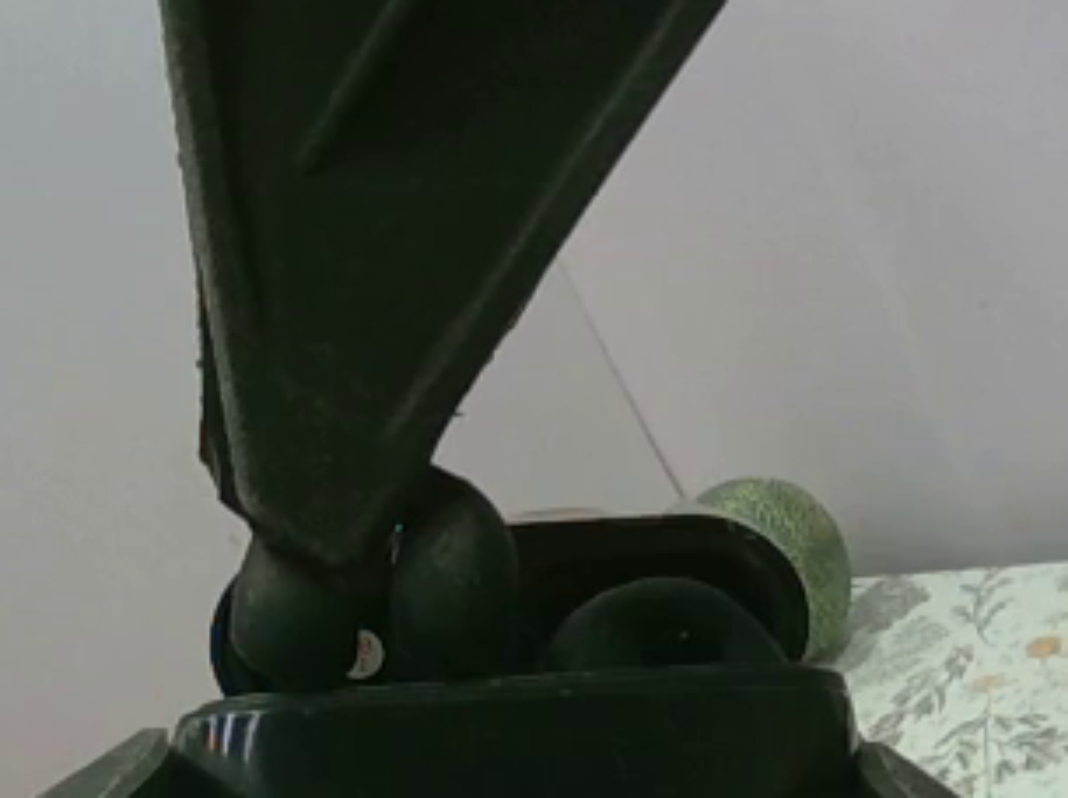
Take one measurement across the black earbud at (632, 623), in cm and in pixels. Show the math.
Real size ≈ 2.1 cm
Endpoints: (560, 626), (756, 619)
Apparent size = sqrt((756 - 560)^2 + (626 - 619)^2) = 196 px
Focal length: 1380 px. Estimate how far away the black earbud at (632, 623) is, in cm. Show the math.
Depth = focal length * real size / apparent size = 1380 * 2.1 / 196 = 14.8 cm
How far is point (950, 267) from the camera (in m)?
0.798
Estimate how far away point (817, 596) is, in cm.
80.9
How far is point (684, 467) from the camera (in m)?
1.037
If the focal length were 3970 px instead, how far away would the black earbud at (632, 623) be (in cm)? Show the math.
Depth = focal length * real size / apparent size = 3970 * 2.1 / 196 = 42.5 cm
